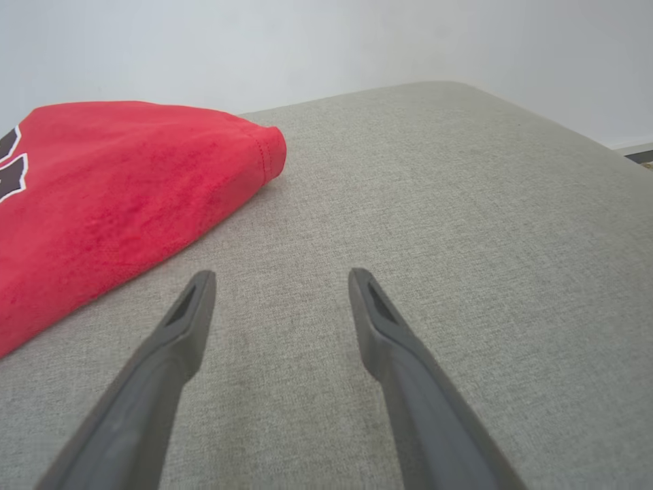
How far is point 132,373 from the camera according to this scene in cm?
6.5

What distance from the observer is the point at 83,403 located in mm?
131

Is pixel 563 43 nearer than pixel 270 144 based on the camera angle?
No

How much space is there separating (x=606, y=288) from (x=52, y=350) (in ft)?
0.915

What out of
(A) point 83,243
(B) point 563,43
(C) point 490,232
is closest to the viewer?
(A) point 83,243

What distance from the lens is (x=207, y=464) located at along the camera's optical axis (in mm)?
116

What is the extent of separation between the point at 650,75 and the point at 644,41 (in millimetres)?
83

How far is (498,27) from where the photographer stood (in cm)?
59.4

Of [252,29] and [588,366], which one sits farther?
[252,29]

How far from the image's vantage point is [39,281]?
0.495ft

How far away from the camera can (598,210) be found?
0.215 metres

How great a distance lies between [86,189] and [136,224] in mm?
32

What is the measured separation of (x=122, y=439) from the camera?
52mm

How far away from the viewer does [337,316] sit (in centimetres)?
16.2

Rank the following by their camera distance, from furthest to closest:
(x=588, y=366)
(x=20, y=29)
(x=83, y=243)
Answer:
(x=20, y=29)
(x=83, y=243)
(x=588, y=366)

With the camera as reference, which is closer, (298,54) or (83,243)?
(83,243)

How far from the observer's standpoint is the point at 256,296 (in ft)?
0.561

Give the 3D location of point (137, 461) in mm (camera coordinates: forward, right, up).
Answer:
(53, -34, -39)

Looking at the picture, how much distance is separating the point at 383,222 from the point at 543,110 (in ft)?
2.218

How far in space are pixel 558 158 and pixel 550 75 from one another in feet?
1.727

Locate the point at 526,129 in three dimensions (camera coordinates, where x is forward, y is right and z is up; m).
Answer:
(0.314, 0.177, 0.101)

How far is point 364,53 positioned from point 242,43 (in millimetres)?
196

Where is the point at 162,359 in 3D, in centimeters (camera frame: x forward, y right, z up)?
(7.1, -3.7, -2.6)
